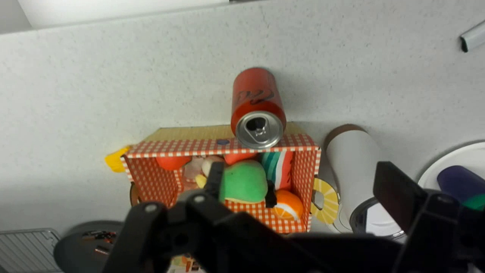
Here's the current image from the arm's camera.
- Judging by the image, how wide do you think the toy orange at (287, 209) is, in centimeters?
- 4 cm.
